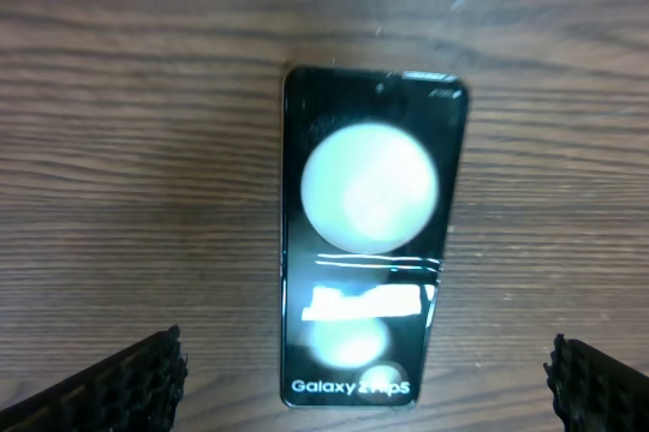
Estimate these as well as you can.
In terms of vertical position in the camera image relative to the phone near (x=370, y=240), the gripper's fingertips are further down.
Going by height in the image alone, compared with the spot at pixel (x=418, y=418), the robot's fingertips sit higher.
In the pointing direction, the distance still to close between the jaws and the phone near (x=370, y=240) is 7.5cm.
